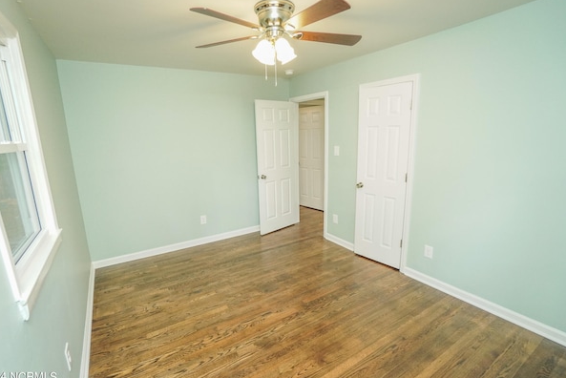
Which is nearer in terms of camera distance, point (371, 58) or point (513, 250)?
point (513, 250)

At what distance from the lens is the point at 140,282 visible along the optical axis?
9.37 feet

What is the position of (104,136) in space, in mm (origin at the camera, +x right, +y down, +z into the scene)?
(-2081, -604, 3043)

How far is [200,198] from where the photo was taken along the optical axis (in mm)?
3783

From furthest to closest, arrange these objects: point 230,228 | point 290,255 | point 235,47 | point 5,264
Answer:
1. point 230,228
2. point 290,255
3. point 235,47
4. point 5,264

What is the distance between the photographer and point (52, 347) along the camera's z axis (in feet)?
3.90

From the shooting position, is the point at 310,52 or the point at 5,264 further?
the point at 310,52

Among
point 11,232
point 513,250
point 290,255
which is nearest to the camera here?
point 11,232

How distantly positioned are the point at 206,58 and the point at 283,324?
2.83 meters

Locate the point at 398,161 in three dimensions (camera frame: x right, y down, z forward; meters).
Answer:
(1.24, -0.29, 2.88)

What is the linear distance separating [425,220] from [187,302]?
2485 mm

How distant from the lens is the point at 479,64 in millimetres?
2206

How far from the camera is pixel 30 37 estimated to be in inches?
71.2

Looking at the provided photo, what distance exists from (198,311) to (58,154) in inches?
70.7

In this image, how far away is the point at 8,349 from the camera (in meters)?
0.78

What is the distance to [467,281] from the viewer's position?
246 centimetres

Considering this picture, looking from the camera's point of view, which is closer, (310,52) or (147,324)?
(147,324)

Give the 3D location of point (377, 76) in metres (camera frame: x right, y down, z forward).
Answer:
(1.04, -1.24, 2.96)

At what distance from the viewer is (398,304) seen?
2445 millimetres

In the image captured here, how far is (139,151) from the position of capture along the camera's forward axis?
3262 millimetres

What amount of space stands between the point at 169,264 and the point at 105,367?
1513 mm

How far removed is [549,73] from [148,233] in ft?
13.7

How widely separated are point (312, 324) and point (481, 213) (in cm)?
172
